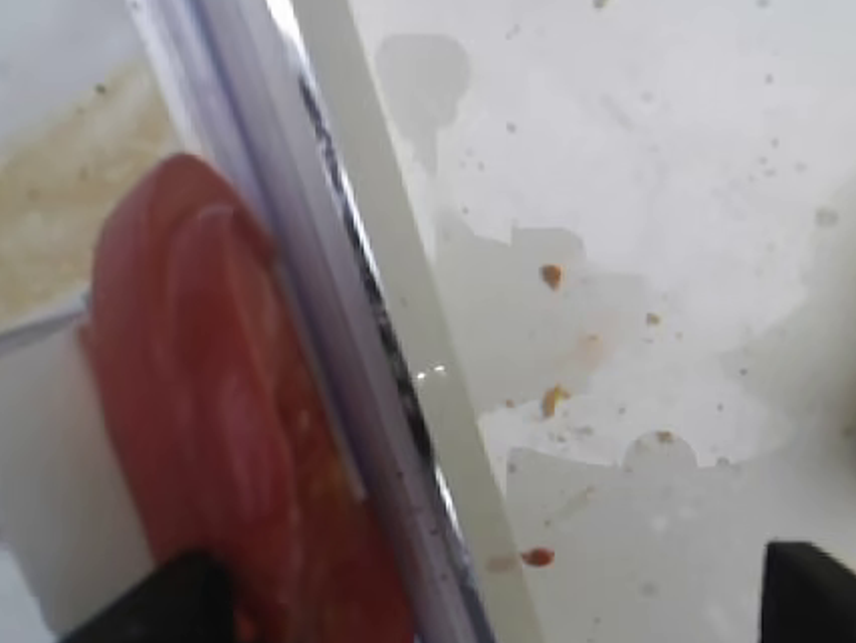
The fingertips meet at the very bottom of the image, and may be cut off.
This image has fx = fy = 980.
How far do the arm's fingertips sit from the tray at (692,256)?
8 cm.
